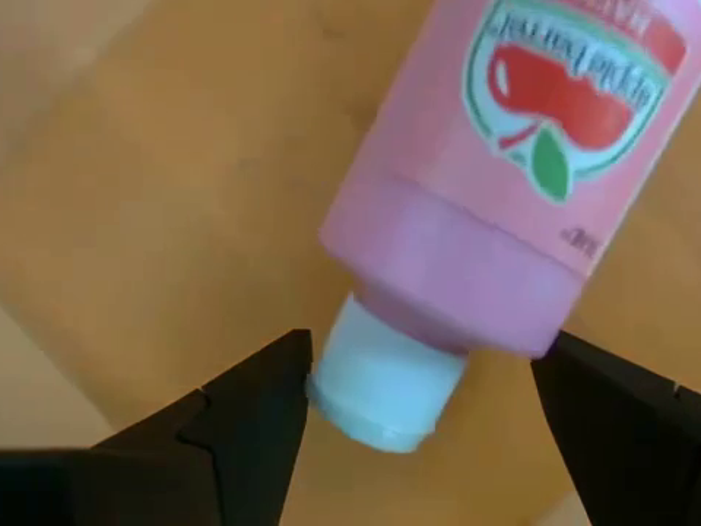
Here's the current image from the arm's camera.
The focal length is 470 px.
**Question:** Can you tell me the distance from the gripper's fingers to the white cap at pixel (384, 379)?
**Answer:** 2.5 centimetres.

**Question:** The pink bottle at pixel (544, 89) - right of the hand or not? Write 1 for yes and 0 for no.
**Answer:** 1

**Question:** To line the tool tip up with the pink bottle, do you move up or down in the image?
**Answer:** Up.

